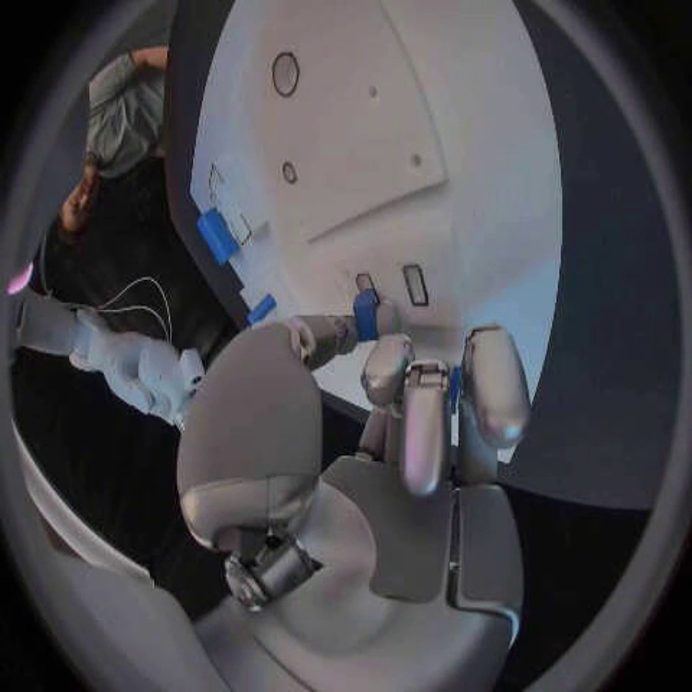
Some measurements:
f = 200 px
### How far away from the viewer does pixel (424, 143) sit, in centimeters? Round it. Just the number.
6

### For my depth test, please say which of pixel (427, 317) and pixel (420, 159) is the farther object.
pixel (427, 317)

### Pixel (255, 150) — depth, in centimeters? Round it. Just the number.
11

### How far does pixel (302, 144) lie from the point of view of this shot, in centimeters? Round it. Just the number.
9

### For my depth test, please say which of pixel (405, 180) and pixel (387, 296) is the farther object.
pixel (387, 296)

